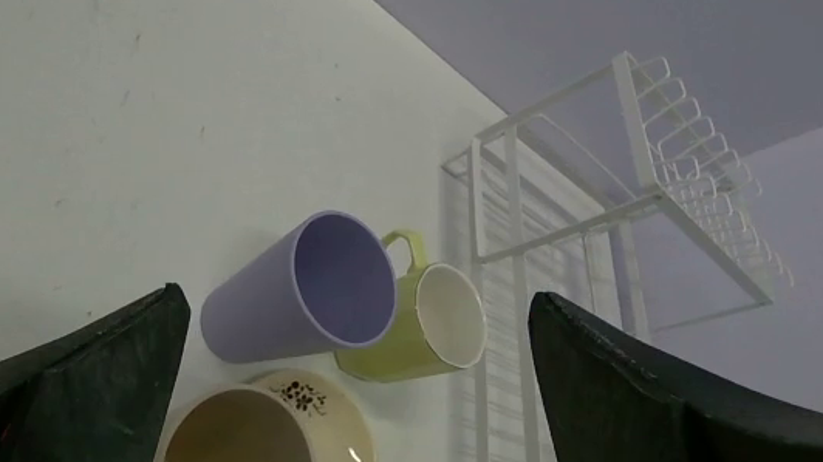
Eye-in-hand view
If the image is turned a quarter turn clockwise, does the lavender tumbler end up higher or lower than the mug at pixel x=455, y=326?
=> higher
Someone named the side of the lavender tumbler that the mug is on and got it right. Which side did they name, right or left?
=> right
